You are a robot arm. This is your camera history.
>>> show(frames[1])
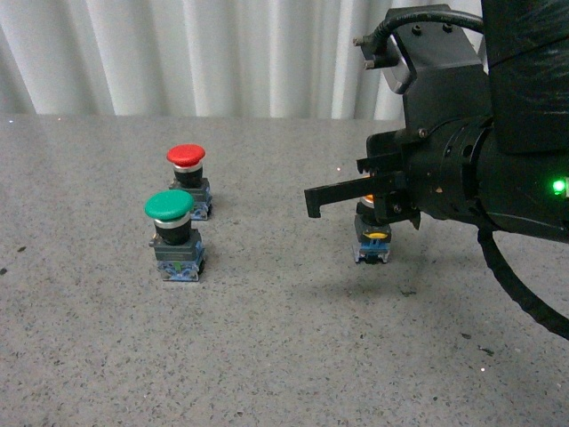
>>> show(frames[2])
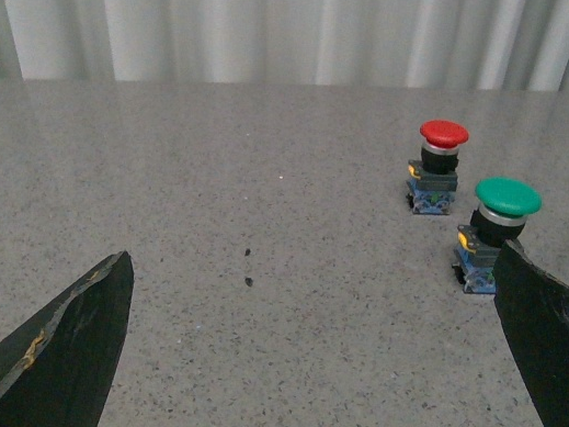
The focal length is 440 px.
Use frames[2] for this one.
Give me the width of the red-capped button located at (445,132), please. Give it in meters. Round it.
0.04 m

